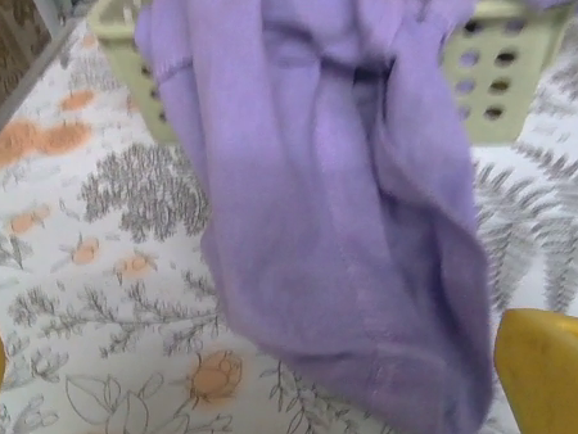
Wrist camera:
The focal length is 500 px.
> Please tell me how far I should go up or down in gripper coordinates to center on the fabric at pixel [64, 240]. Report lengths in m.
It's 0.077 metres down.
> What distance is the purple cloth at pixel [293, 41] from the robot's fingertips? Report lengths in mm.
Looks like 117 millimetres.
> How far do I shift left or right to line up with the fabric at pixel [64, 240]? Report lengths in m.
That's 0.089 metres left.
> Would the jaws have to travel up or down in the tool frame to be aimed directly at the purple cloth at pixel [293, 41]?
You'd move up.
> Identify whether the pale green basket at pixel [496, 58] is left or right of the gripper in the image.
Looks like right.
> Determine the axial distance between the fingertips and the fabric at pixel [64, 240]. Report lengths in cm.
Around 13.5 centimetres forward.
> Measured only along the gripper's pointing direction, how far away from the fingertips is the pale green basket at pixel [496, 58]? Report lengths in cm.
13.3 centimetres from the fingertips.
